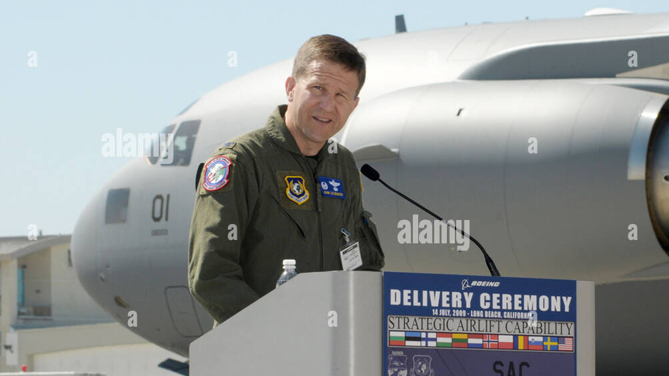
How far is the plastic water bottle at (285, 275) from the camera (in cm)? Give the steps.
Endpoints: (287, 259), (279, 286)
Physical size: about 9.8 cm
Size in the image = sqrt((287 - 279)^2 + (286 - 259)^2) = 28 px
Focal length: about 1280 px
Depth = focal length * physical size / size in the image = 1280 * 9.8 / 28 = 448.0 cm
